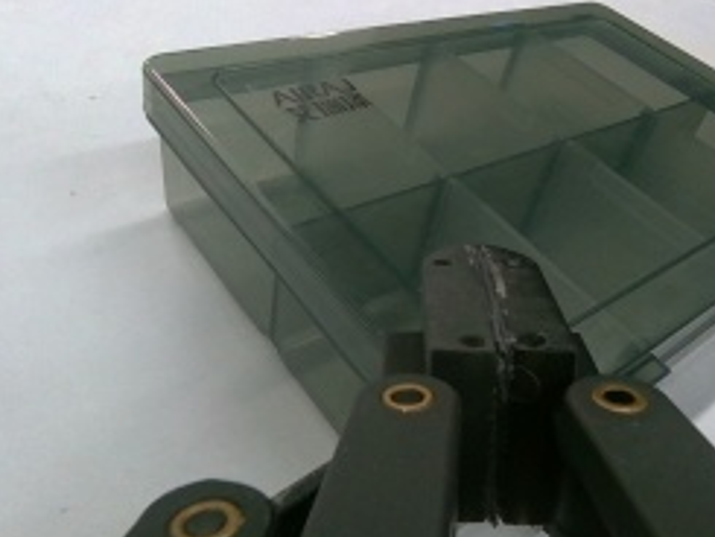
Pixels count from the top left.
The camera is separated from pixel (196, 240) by 0.184m.
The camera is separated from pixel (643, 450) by 0.062m.
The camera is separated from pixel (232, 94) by 0.176m.
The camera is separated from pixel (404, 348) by 0.094m.
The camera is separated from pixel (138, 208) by 0.196m.
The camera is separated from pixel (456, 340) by 0.084m.
